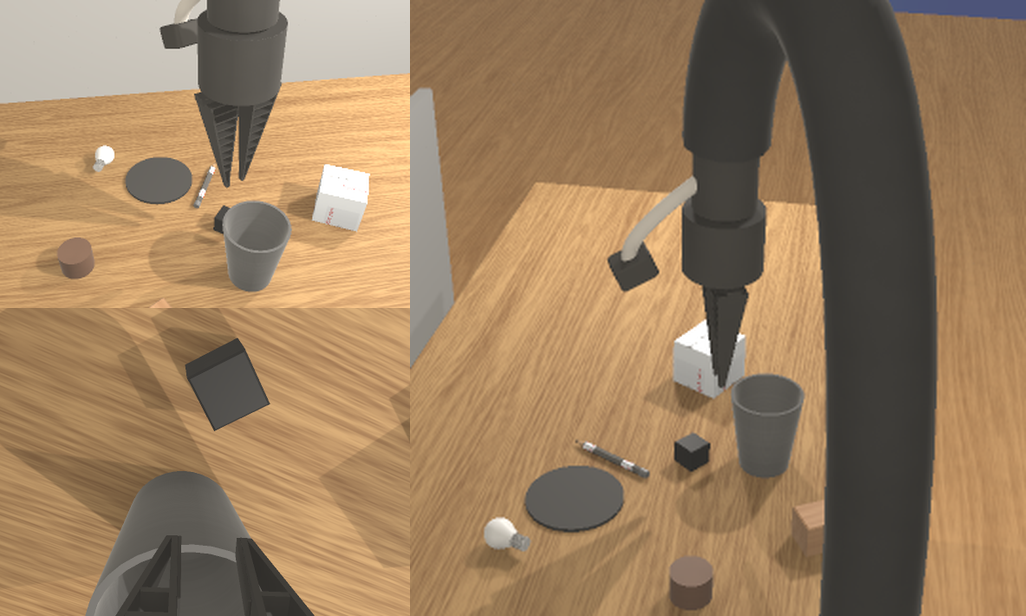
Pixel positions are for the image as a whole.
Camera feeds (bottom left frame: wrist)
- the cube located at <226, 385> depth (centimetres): 22.3
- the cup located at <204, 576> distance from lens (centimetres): 26.7
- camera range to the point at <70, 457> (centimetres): 25.8
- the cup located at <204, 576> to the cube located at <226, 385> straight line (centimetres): 9.9
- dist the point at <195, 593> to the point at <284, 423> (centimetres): 9.2
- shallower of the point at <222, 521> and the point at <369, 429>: point at <222, 521>
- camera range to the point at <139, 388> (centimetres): 24.8
